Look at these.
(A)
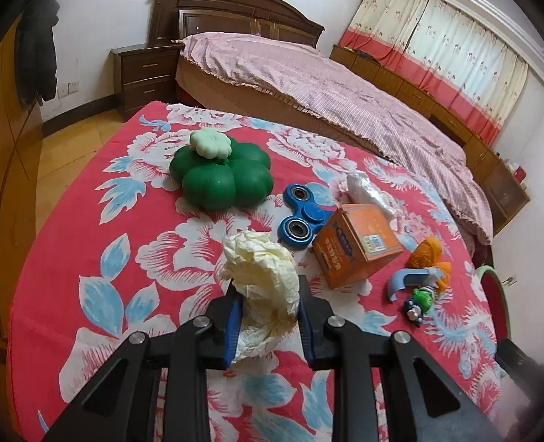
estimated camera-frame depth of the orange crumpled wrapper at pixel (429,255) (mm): 182
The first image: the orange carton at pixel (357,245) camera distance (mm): 128
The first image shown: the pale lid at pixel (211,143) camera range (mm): 167
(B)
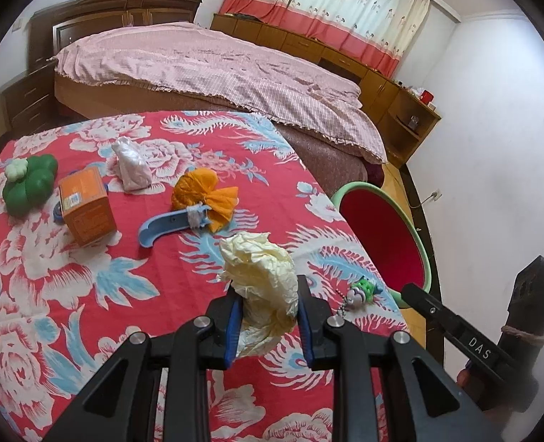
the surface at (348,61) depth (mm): 2105
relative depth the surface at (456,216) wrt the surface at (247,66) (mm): 147
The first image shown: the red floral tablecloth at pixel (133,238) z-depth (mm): 139
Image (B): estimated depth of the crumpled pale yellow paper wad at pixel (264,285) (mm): 94
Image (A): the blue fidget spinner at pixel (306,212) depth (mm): 189
